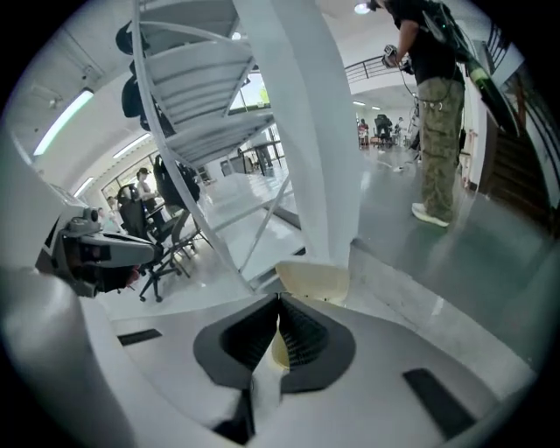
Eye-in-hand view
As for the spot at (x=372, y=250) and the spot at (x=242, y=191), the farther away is the spot at (x=242, y=191).
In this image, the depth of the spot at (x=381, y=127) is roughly 359.0 cm.
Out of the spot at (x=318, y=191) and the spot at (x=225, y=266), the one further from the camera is the spot at (x=225, y=266).
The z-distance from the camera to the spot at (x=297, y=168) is 52.1 cm.
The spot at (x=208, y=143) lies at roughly 72.3 cm from the camera.
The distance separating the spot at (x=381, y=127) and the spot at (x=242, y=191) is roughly 596.8 cm.
